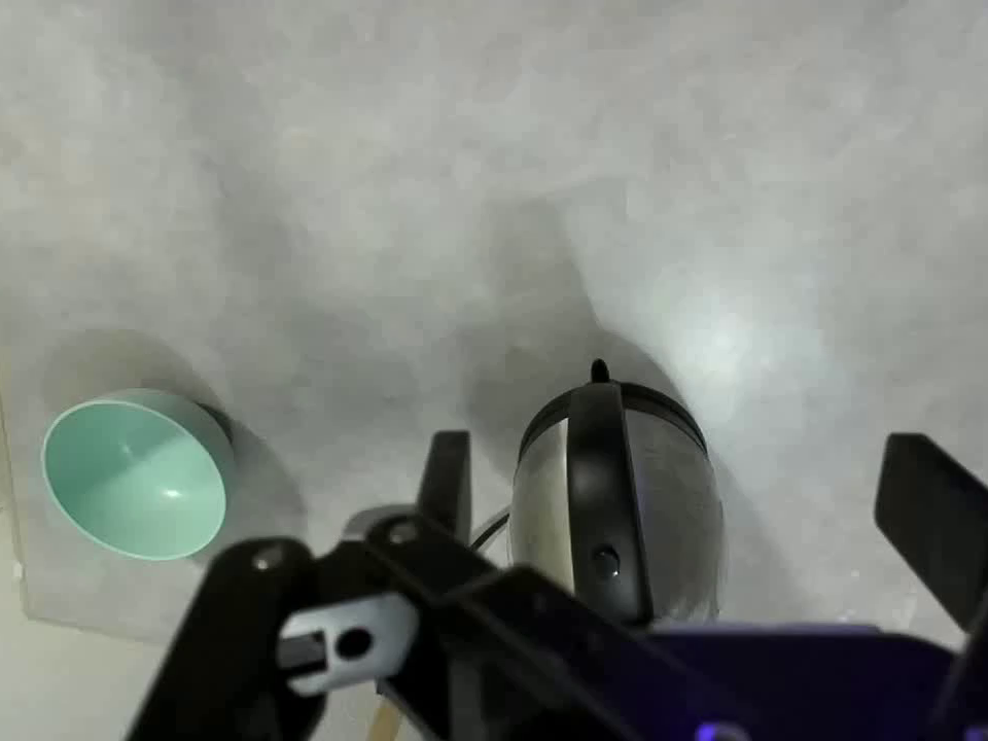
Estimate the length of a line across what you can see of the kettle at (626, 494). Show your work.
Physical size ≈ 14.6 cm
Endpoints: (514, 483), (721, 504)
Size in pixels = sqrt((721 - 514)^2 + (504 - 483)^2) = 208 px
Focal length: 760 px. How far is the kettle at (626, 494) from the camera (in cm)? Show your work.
Distance from the camera = focal length * physical size / size in pixels = 760 * 14.6 / 208 = 53.3 cm
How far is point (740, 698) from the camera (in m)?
0.08
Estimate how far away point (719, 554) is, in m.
0.51
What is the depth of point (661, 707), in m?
0.07
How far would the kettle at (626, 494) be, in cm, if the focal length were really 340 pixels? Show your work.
Distance from the camera = focal length * physical size / size in pixels = 340 * 14.6 / 208 = 23.9 cm
